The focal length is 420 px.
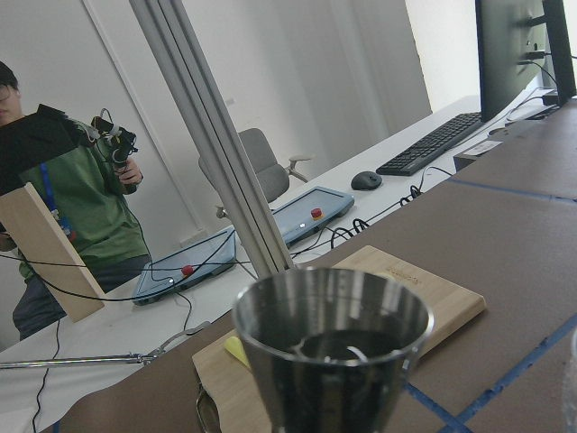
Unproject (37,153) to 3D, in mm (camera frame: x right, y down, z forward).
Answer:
(-642, -166, 1067)

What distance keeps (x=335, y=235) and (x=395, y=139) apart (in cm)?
72.8

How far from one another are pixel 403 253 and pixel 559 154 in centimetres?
37.3

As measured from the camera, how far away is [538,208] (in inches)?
25.31

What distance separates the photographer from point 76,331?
44.36 inches

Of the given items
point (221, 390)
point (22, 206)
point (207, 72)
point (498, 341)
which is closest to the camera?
point (498, 341)

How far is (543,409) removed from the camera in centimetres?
36.8

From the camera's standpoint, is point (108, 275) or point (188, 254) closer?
point (188, 254)

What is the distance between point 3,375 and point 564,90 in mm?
1582

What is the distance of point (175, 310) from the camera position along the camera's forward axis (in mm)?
1023

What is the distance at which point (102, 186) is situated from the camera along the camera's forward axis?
1.56 metres

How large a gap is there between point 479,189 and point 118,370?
808 mm

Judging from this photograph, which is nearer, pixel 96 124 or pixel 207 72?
pixel 207 72

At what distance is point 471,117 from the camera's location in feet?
4.66

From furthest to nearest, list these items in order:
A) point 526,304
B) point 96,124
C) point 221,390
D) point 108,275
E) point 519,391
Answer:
point 108,275 > point 96,124 > point 221,390 > point 526,304 > point 519,391

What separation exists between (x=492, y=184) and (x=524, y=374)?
1.454ft

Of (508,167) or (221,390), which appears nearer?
(221,390)

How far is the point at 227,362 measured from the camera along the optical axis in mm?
572

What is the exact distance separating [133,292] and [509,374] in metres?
0.99

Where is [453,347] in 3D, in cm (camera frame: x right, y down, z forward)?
(18.4, 14.4, 46.9)

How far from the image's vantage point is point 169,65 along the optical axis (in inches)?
22.56

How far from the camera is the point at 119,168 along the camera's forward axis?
4.457ft

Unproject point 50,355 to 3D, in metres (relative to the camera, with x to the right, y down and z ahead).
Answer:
(-0.604, 0.346, 1.057)
